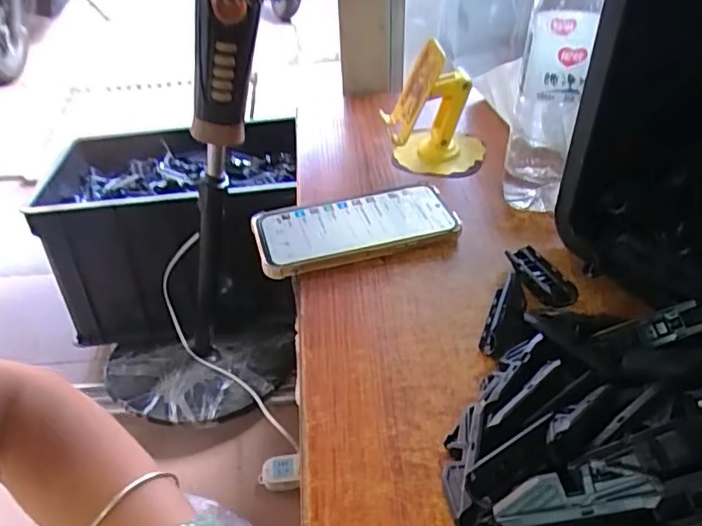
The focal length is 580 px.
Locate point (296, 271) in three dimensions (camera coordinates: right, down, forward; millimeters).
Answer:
(-43, 7, 452)

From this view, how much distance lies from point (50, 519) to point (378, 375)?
0.204m

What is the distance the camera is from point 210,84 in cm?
71.8

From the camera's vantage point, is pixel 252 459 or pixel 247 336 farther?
pixel 247 336

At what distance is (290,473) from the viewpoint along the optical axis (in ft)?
3.069

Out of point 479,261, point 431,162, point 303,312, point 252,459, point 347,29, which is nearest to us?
point 303,312

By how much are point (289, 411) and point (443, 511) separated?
79.1 cm

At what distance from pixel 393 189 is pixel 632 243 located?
8.07 inches

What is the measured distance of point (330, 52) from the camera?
217.8cm

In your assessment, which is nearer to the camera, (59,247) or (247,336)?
(59,247)

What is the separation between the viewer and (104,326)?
116.0 centimetres

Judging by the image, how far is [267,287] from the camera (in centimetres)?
116.1

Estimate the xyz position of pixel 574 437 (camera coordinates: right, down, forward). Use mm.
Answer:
(115, 90, 290)

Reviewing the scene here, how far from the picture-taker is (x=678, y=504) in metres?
0.258

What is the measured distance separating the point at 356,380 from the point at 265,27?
252.3cm

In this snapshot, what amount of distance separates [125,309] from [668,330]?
1013mm

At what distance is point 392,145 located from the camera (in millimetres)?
584

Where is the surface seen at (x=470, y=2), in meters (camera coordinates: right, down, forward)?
(0.168, -0.362, 0.835)

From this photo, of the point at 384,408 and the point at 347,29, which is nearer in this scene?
the point at 384,408

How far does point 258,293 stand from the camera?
1174mm

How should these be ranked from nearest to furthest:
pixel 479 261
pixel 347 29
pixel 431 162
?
pixel 479 261 → pixel 431 162 → pixel 347 29

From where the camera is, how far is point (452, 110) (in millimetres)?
575

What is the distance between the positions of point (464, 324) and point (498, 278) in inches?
2.24
